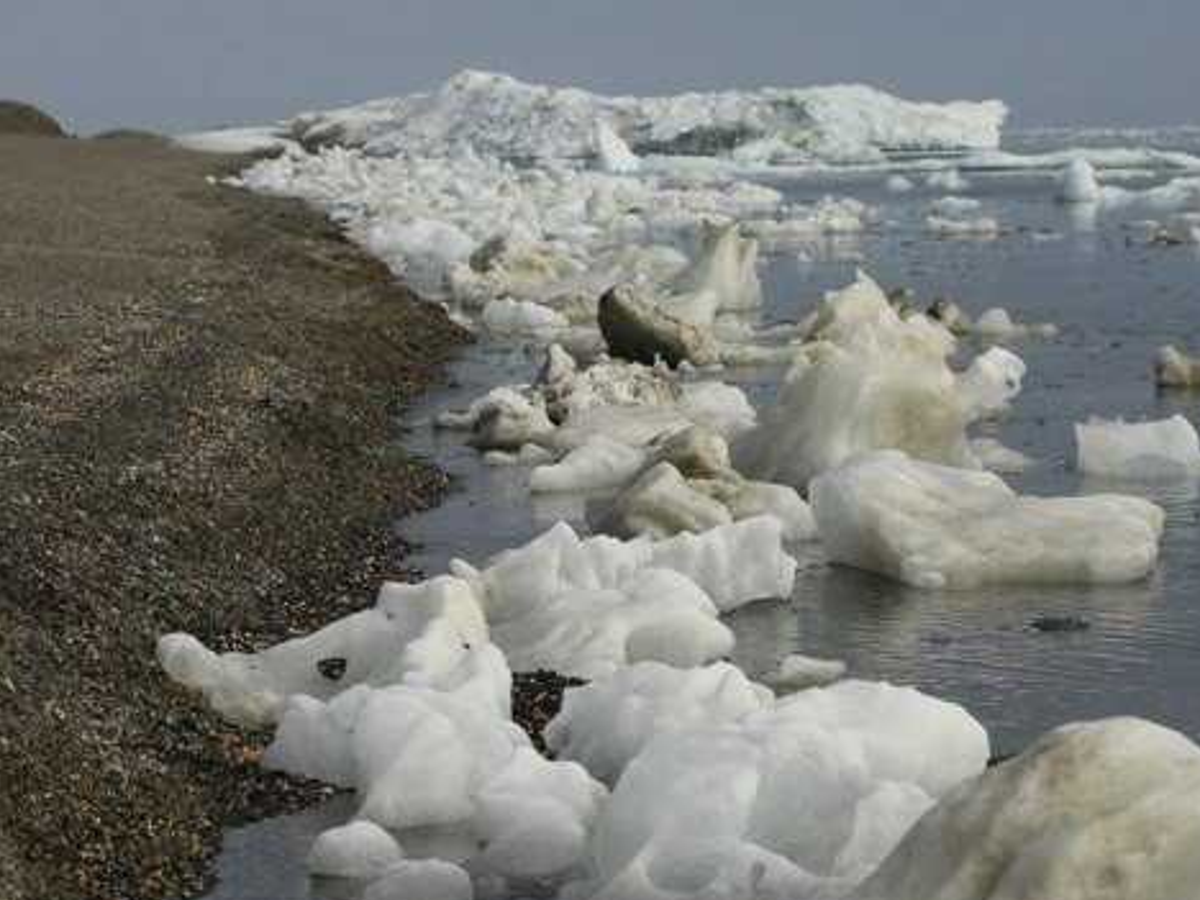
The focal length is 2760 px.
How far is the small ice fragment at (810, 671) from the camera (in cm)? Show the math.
Opposite edges: (764, 680), (845, 661)
Actual size ≈ 38.4 cm
Apparent size = √((845 − 764)² + (680 − 661)²) = 83 px
Distance = focal length × actual size / apparent size = 2760 × 38.4 / 83 = 1276.9 cm
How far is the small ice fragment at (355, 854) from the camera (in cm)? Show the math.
Opposite edges: (308, 868), (395, 838)
Actual size ≈ 32.4 cm
Apparent size = √((395 − 308)² + (868 − 838)²) = 92 px
Distance = focal length × actual size / apparent size = 2760 × 32.4 / 92 = 972.0 cm
